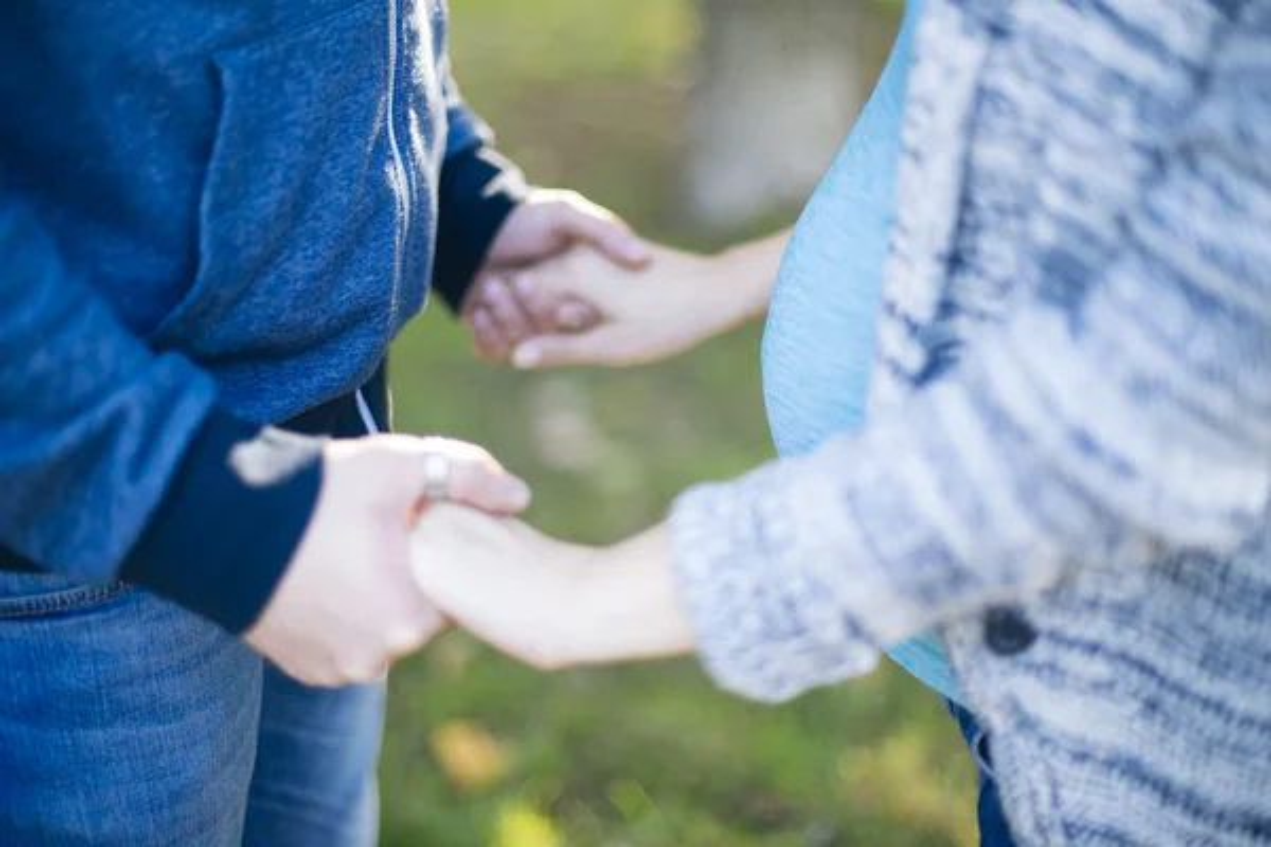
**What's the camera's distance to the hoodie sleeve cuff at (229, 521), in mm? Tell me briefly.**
From the lens, the hoodie sleeve cuff at (229, 521) is about 924 millimetres away.

